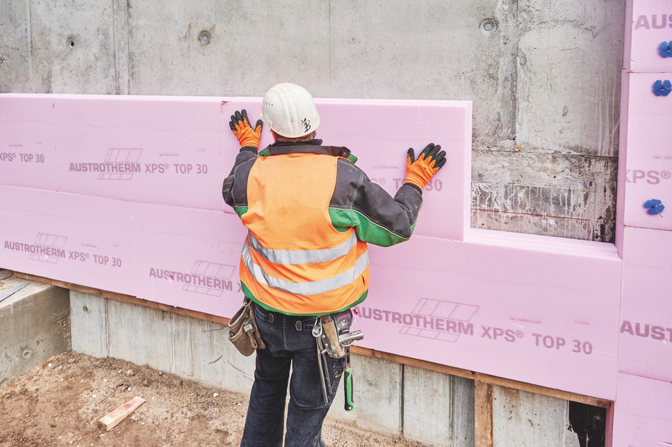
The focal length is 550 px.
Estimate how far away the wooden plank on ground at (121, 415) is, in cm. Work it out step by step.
Edge pixels: (101, 428), (142, 397)
Physical size ≈ 32.6 cm
Apparent size = √((142 − 101)² + (428 − 397)²) = 51 px
Depth = focal length × physical size ÷ apparent size = 550 × 32.6 ÷ 51 = 351.6 cm
